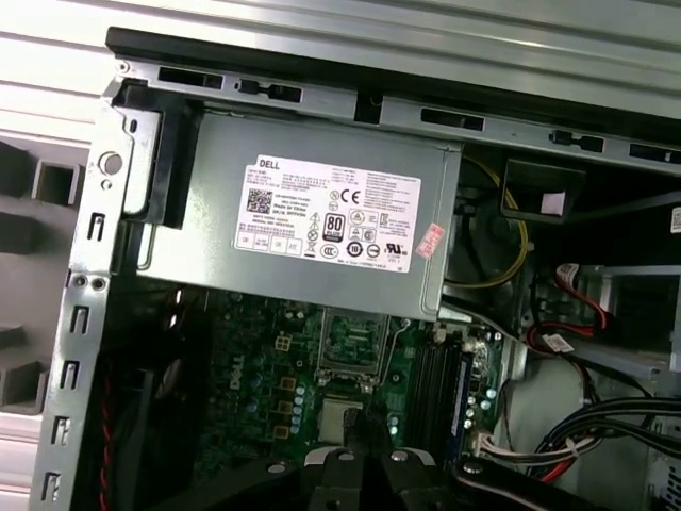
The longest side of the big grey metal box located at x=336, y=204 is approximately 11.7 cm.
